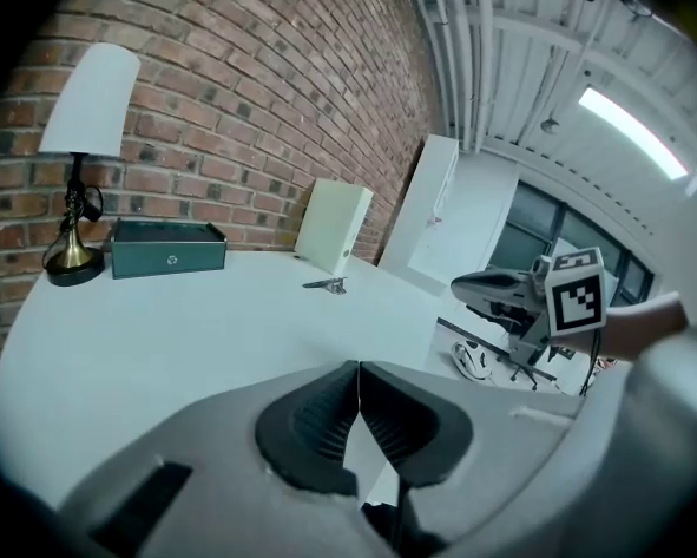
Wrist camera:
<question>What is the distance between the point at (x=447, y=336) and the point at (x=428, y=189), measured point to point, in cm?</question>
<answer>183.9 centimeters</answer>
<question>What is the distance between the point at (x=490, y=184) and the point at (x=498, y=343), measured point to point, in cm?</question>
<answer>233.7 centimeters</answer>
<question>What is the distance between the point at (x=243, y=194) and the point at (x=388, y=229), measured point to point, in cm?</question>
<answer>130.5 centimeters</answer>
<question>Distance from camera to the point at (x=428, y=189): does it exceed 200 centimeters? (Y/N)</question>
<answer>N</answer>
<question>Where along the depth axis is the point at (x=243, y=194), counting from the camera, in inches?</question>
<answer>18.4 inches</answer>
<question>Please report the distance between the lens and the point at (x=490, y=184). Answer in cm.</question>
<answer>192.7 centimeters</answer>
